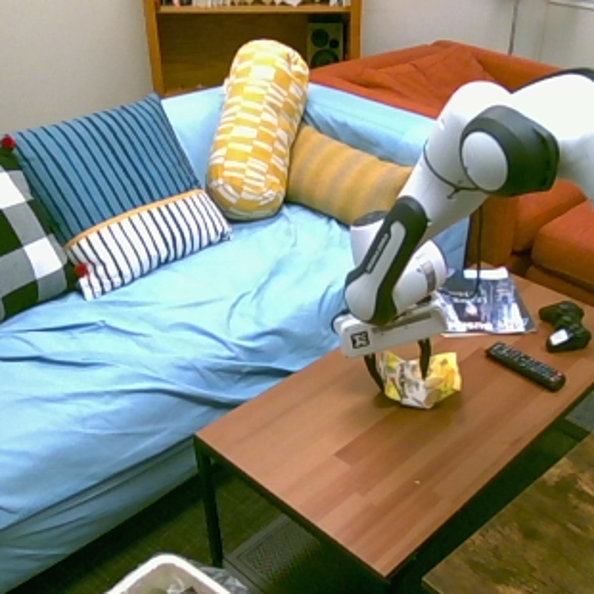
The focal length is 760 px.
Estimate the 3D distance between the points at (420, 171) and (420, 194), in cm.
3.1
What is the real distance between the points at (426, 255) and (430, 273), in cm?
2.8
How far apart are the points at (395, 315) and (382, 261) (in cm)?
10.2
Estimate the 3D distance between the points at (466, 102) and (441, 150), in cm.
7.2
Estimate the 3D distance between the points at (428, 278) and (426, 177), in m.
0.22
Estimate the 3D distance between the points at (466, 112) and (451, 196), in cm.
11.8
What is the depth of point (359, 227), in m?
1.24
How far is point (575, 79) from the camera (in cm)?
87.1
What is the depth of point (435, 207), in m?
1.03
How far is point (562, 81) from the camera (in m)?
0.86
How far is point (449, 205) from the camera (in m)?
1.02
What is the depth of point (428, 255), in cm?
120.4
